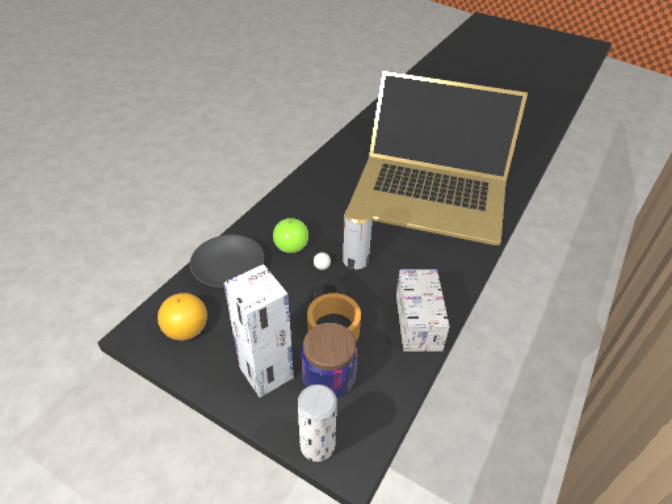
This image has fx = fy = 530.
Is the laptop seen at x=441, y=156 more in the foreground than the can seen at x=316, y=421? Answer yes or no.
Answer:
No
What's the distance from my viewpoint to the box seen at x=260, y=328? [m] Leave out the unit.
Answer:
0.75
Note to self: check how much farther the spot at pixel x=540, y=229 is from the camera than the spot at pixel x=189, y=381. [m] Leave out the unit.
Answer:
1.35
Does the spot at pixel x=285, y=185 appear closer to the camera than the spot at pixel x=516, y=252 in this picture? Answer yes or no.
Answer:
Yes
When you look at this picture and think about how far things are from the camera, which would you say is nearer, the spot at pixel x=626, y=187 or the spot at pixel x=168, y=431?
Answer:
spot at pixel x=168, y=431
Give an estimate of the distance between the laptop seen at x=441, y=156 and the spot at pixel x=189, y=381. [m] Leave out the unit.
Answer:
0.79
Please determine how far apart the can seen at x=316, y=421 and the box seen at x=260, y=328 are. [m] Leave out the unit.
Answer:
0.15
